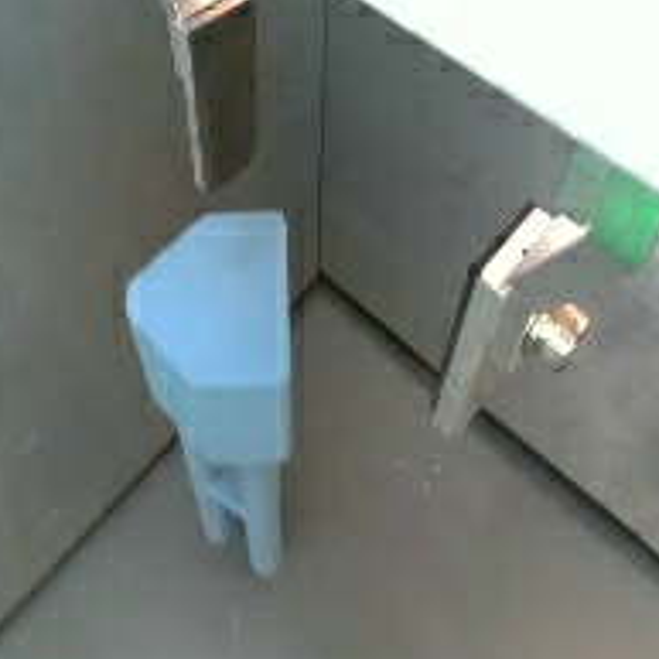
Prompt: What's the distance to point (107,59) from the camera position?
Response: 0.307 m

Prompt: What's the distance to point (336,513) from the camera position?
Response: 0.315 m

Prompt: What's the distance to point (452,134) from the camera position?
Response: 0.358 m

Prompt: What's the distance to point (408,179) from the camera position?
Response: 0.370 m

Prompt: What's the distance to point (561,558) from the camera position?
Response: 0.309 m

